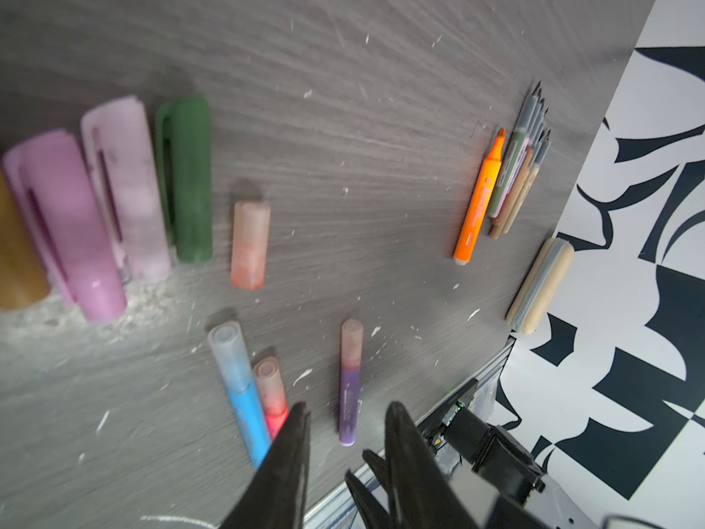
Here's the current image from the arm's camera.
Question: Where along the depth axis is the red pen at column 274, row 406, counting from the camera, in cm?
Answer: 18.6 cm

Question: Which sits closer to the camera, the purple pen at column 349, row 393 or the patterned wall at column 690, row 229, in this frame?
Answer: the purple pen

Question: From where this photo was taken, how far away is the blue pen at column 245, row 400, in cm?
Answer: 16.5 cm

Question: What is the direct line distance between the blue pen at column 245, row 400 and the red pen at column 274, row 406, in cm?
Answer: 2.6 cm

